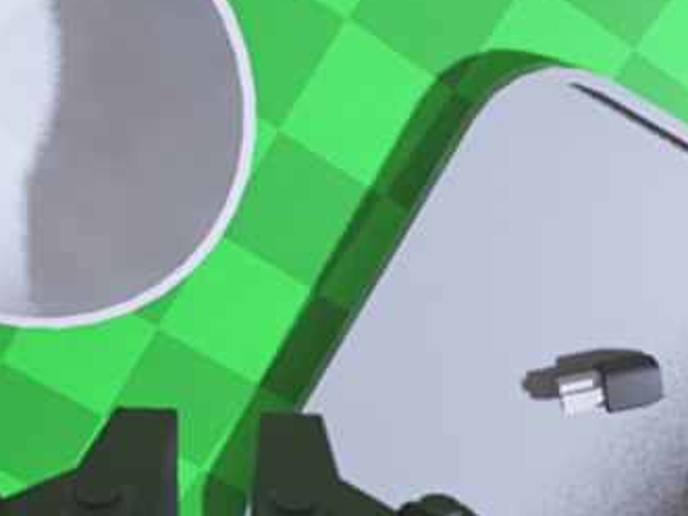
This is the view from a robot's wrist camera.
From the tips of the fingers, how far forward along the approach axis is the tray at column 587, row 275? 23.1 centimetres
How far must I translate sideways so my jaws align with the tray? 10.9 centimetres to the right
pointing at the bowl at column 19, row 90: required horizontal and vertical move 8.5 centimetres to the left / 1.1 centimetres up
